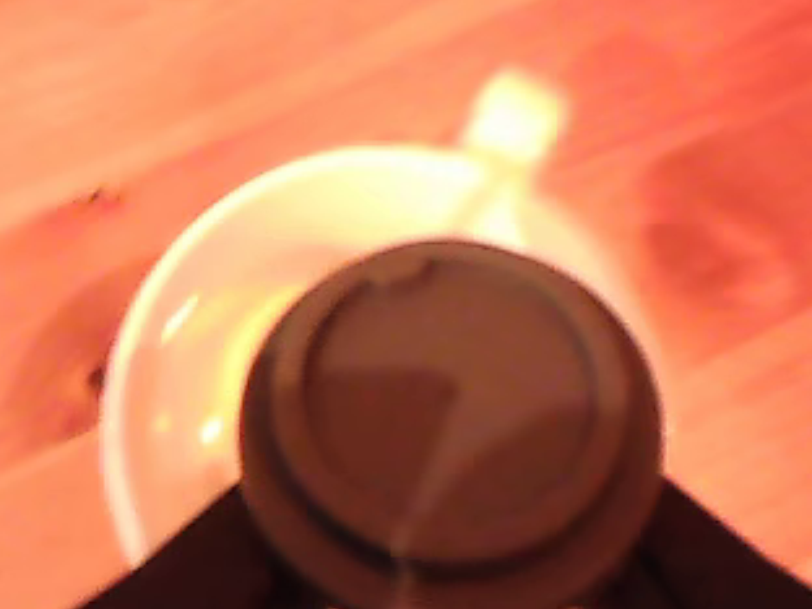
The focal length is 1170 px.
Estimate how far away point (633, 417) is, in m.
0.10
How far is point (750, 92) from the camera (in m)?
0.28
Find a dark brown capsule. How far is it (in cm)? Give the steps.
Position in the image: (448, 438)
Endpoints: (240, 442), (662, 442)
Apparent size = 662 - 240 = 422 px
Physical size: about 3.4 cm
Depth = focal length * physical size / apparent size = 1170 * 3.4 / 422 = 9.4 cm
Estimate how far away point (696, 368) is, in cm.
26.3
